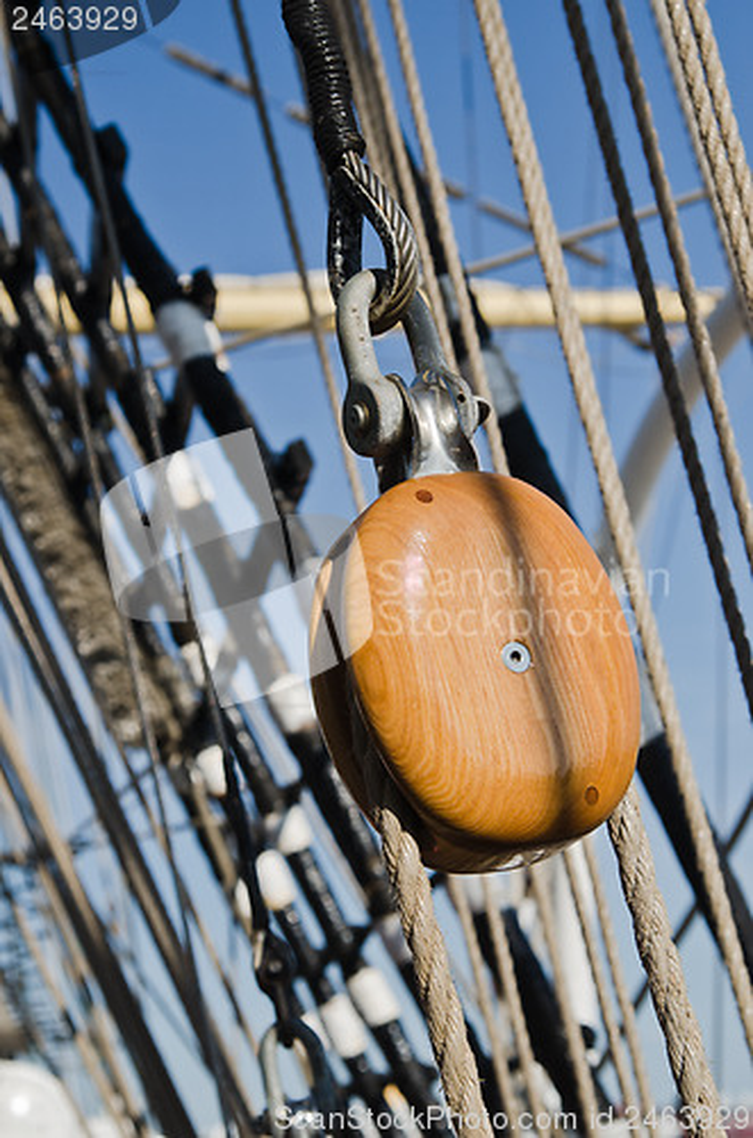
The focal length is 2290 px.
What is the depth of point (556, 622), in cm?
120.9
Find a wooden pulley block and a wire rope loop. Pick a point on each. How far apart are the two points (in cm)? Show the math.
Wooden pulley block: pixel (476, 668), depth ≈ 118.3 cm
Wire rope loop: pixel (390, 233), depth ≈ 123.1 cm
Gap in the image plane ≈ 23.6 cm
Depth gap = 123.1 - 118.3 = 4.8 cm
Total distance = √(gap in the image plane² + depth gap²) = √(23.6² + 4.8²) = 24.1 cm
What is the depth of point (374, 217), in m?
1.242
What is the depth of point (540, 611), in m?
1.209
